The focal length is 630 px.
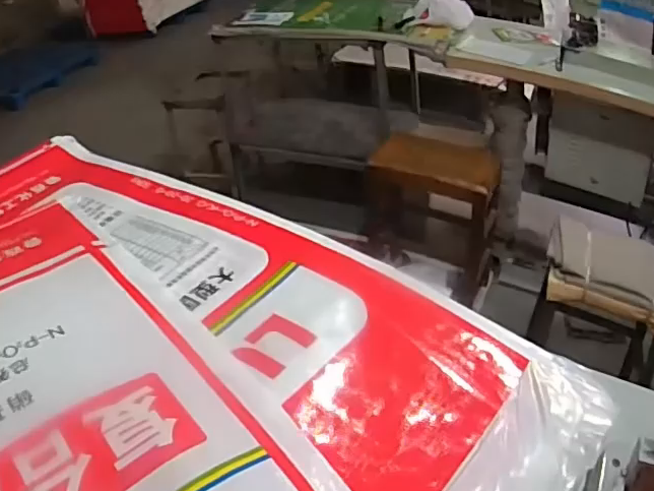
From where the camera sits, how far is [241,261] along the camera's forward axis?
2.744 feet

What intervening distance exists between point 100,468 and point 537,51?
5.829ft

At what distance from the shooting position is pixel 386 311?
0.775 metres

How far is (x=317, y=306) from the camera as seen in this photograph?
0.771 meters

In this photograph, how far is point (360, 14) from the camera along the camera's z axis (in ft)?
6.760

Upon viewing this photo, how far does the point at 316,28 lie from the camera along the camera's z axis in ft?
6.552

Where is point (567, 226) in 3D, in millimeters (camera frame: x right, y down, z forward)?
(572, -65, 1387)

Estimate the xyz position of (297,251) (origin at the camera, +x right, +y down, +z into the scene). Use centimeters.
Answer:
(-4.0, 0.8, 86.1)

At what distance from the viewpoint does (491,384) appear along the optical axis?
0.712 metres

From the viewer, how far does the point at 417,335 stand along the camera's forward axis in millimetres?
752

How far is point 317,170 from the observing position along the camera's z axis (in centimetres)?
247.7

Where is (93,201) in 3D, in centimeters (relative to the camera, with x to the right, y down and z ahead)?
(-38.5, -7.9, 99.3)

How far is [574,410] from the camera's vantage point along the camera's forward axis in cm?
68.4
